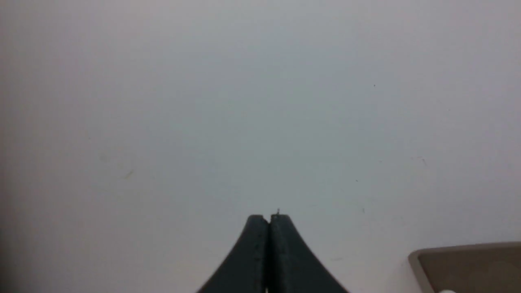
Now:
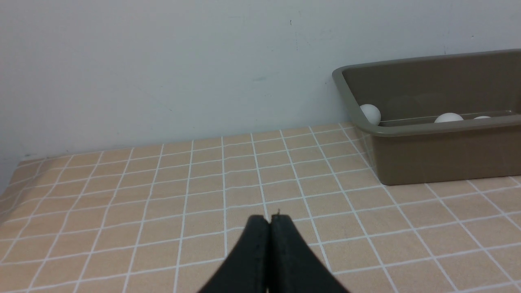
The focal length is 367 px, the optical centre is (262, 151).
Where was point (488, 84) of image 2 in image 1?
out of view
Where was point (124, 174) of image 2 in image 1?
out of view
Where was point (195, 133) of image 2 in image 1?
out of view
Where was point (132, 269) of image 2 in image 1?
out of view
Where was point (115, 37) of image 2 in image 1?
[222, 229]
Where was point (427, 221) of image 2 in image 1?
out of view
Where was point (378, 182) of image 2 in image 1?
out of view
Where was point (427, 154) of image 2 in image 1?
out of view
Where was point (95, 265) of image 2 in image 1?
out of view
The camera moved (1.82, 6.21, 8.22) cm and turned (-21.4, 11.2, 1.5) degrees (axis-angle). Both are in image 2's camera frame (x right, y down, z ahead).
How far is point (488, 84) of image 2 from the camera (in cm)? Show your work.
In image 1: out of view, so can't triangulate
Depth ≈ 55.1 cm
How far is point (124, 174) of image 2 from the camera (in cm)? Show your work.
In image 1: out of view, so can't triangulate
Depth ≈ 50.5 cm
